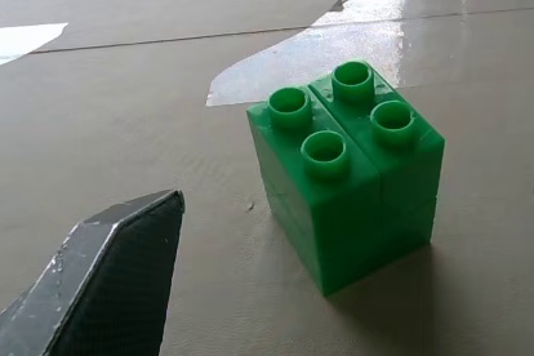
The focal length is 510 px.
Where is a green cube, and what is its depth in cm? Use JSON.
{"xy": [348, 156], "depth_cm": 10.6}
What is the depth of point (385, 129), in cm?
10.8
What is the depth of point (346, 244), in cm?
11.8
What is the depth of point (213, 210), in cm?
15.2
